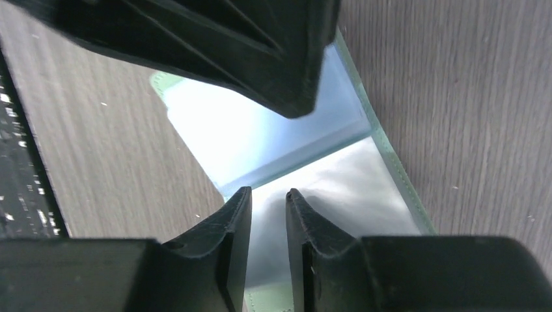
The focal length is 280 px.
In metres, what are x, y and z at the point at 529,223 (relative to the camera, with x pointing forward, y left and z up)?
(0.164, -0.151, -0.037)

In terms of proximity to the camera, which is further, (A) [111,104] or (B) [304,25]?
(A) [111,104]

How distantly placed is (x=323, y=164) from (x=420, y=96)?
6.3cm

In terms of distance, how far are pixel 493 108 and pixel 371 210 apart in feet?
0.274

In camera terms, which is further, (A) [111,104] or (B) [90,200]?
(B) [90,200]

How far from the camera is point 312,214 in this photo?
103 mm

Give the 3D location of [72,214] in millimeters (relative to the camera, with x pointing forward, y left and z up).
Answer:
(206, 148, -41)

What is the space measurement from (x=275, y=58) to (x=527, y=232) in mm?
189

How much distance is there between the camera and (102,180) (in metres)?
0.193

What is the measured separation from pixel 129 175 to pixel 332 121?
0.453 feet

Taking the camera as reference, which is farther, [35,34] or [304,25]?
[35,34]

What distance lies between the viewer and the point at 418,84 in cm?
14.7

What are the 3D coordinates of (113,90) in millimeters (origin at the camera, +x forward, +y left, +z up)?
(170, 97, 42)

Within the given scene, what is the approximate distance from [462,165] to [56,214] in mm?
277

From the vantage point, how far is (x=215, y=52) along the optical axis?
79 millimetres

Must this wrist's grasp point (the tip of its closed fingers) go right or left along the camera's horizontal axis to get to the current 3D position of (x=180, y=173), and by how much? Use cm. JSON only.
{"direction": "left", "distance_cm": 5.7}

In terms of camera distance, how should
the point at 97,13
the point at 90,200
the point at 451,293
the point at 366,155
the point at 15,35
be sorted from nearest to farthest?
the point at 451,293
the point at 97,13
the point at 366,155
the point at 15,35
the point at 90,200

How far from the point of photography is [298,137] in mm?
153

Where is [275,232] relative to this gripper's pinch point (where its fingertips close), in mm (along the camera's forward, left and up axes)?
(24, -5, -27)

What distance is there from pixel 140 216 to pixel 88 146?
2.28 inches

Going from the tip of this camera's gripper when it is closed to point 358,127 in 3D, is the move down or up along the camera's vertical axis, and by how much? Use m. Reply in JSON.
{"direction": "up", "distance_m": 0.035}

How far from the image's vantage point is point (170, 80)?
6.28 inches

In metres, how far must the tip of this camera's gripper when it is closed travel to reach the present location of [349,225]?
0.047

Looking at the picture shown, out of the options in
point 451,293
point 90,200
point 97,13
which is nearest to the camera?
point 451,293

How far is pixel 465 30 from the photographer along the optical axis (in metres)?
0.136

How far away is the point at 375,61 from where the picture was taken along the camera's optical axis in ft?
0.479

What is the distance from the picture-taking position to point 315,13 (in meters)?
0.060
